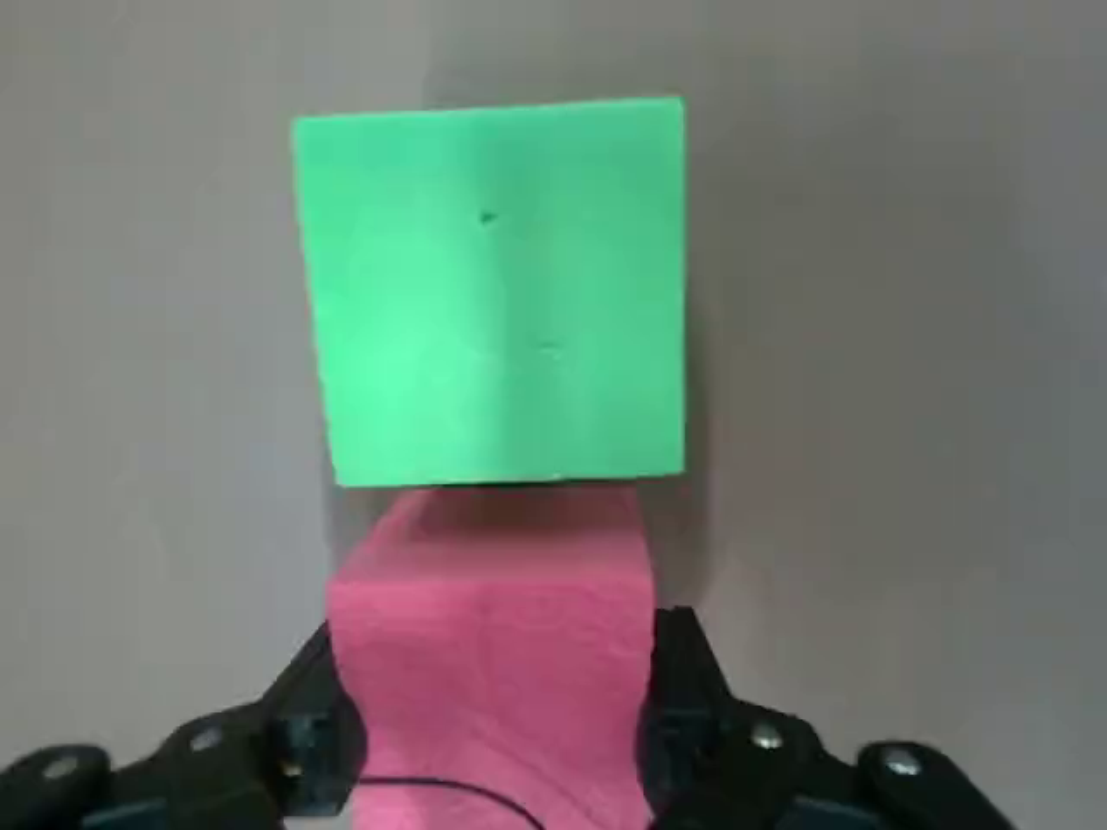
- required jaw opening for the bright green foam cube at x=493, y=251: 6.0 cm
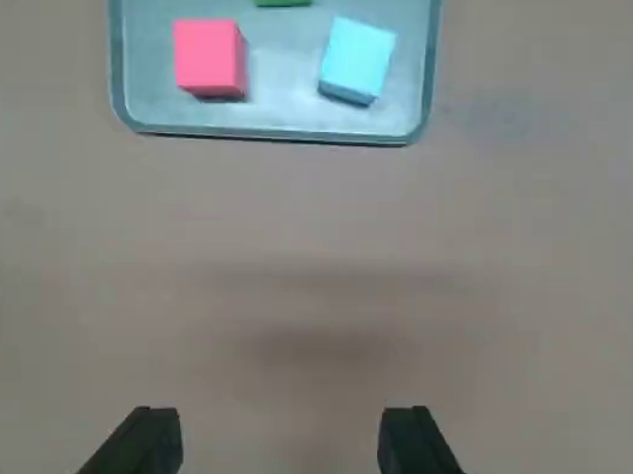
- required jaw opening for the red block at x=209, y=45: 7.1 cm
